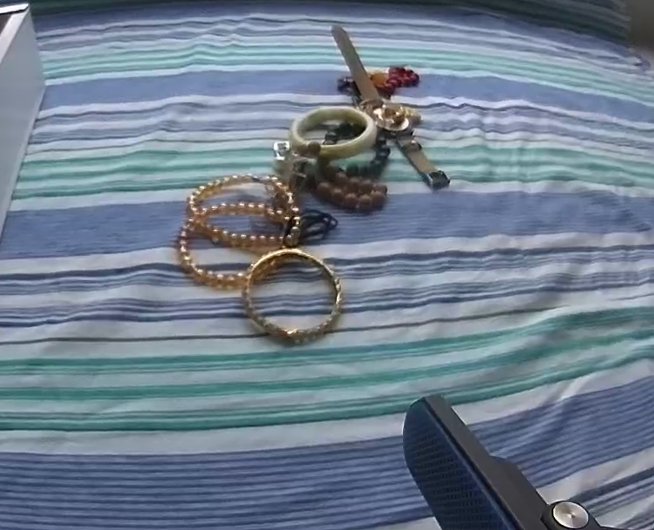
Weighing pixel (107, 69) against pixel (542, 29) for camera distance, the nearer is pixel (107, 69).
The camera depth at pixel (589, 282) is forty-one centimetres.
The range from the camera to pixel (164, 81) is fifty-one centimetres.
The camera sees pixel (231, 15) at a depth of sixty-three centimetres.
